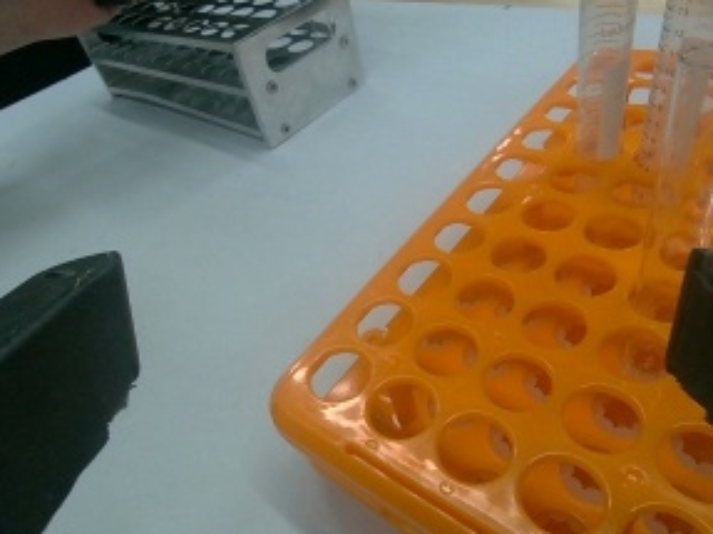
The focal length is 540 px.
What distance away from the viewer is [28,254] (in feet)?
1.129

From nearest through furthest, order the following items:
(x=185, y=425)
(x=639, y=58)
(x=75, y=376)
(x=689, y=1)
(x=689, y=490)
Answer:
(x=75, y=376), (x=689, y=490), (x=689, y=1), (x=185, y=425), (x=639, y=58)

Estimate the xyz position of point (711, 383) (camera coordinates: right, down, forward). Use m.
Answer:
(0.051, 0.017, 0.077)

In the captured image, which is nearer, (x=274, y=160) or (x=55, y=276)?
(x=55, y=276)

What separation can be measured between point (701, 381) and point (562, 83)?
0.209 meters

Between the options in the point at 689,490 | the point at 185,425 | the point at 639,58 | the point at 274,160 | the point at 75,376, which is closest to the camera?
the point at 75,376

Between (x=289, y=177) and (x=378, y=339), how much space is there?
7.77 inches

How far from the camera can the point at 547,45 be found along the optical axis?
395mm

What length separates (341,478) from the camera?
5.68 inches

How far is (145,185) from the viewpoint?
37.6 centimetres

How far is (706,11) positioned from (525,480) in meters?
0.140

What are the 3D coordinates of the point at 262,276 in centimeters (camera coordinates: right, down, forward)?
(-4.8, 0.5, 27.6)

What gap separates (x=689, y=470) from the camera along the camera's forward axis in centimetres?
12.0

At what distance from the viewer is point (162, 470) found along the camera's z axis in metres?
0.205

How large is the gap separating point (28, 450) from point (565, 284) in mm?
150

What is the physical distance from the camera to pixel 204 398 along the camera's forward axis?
0.745 ft

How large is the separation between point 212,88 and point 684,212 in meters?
0.322

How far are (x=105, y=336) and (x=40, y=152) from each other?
0.455 metres

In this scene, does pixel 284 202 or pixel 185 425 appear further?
pixel 284 202

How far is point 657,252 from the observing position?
150 mm

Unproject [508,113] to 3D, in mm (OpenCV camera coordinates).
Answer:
(95, -97, 339)

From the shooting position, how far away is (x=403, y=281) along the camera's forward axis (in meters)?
0.190

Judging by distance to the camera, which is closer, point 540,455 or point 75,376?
point 75,376
